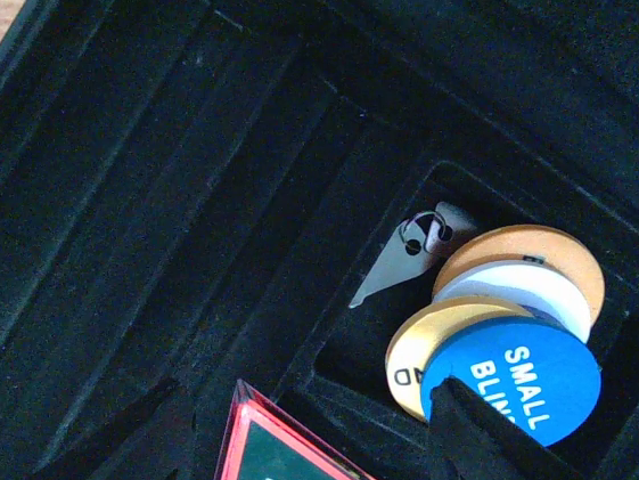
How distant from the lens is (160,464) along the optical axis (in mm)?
76

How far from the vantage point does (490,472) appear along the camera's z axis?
2.53 inches

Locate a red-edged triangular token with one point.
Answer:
(288, 478)

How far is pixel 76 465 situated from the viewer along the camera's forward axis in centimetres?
5.6

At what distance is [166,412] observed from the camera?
76 millimetres

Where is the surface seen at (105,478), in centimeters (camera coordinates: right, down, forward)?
(-2.8, 3.1, 5.6)

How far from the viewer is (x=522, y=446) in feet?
0.21

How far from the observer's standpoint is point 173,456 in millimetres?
80

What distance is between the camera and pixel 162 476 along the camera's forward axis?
0.08 m

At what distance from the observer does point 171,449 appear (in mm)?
79

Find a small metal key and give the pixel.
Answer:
(406, 259)
